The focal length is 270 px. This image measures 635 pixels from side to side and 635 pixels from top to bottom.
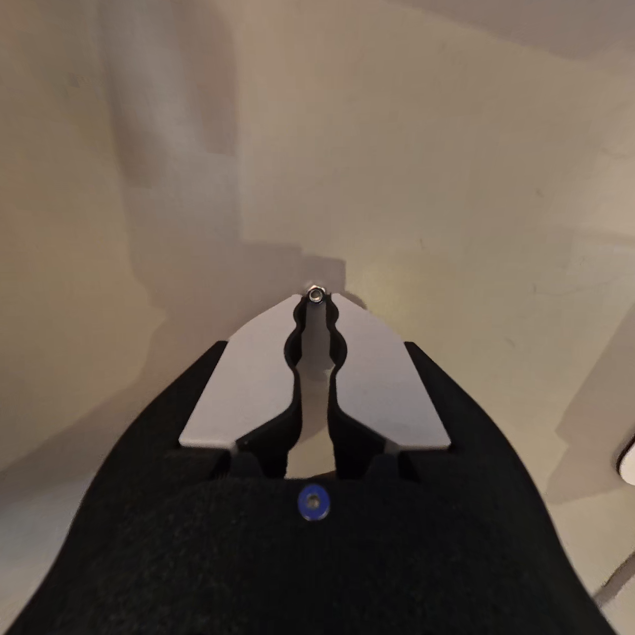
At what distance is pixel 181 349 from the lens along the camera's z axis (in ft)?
0.50

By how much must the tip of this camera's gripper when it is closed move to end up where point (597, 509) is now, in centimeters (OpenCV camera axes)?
(23.9, 17.3, 8.4)

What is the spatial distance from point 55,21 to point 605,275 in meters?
0.28

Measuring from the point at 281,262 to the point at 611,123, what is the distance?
0.551 ft

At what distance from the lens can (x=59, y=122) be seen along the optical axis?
0.11 m

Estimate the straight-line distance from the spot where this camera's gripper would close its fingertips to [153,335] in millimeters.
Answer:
93

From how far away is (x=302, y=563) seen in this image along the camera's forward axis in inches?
1.66

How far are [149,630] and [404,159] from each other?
0.16 metres

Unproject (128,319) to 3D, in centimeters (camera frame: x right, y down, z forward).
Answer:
(-10.2, 0.1, 14.3)

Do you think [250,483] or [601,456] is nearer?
[250,483]

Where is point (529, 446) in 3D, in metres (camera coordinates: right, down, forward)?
(0.155, 0.095, 0.196)

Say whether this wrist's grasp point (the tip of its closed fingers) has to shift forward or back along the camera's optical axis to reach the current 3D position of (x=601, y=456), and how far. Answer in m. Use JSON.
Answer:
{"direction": "forward", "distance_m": 0.061}

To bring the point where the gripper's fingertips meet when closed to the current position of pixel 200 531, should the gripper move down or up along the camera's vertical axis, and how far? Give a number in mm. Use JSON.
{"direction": "down", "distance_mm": 46}

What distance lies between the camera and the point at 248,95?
112 mm

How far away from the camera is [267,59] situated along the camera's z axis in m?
0.11

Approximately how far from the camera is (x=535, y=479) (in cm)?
20.9

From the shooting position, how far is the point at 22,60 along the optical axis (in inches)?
4.09

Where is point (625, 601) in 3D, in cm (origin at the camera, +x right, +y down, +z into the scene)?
(33.2, 30.7, 28.8)

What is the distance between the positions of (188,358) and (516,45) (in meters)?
0.21

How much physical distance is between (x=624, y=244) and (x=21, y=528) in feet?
1.41

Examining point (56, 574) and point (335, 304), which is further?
point (335, 304)

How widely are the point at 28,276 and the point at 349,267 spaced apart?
0.16m

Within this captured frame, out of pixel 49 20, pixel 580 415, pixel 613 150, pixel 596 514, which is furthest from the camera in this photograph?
pixel 596 514

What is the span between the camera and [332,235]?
13.5cm

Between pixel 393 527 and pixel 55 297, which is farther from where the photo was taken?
pixel 55 297

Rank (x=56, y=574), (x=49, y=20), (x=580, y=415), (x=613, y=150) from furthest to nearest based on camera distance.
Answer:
(x=580, y=415) > (x=613, y=150) > (x=49, y=20) > (x=56, y=574)

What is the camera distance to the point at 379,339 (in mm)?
96
